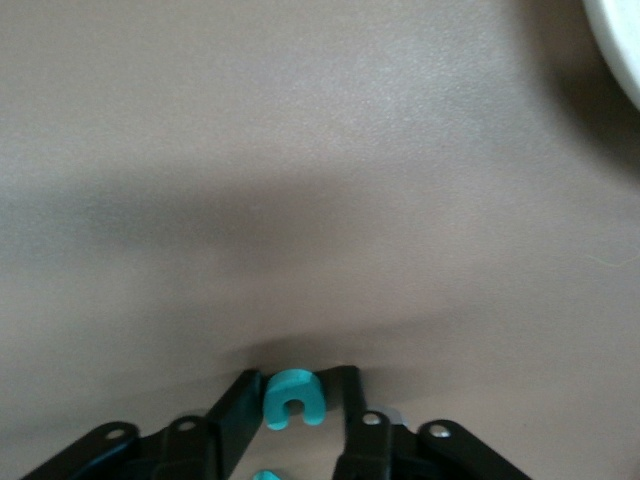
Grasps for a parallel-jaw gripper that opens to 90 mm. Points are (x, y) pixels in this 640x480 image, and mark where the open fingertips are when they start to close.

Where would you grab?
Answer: [[236, 404], [350, 383]]

